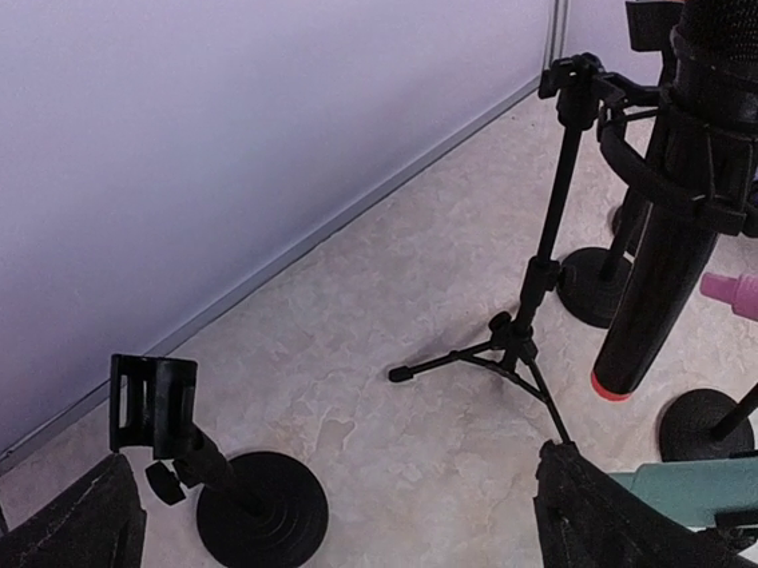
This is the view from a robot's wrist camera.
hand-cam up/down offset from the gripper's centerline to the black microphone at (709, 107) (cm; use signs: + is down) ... -7.7
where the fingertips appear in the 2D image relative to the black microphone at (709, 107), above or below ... below
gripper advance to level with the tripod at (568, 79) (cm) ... 15.8
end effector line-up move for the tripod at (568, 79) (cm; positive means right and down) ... (11.7, -7.2)
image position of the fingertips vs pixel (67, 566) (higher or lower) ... higher
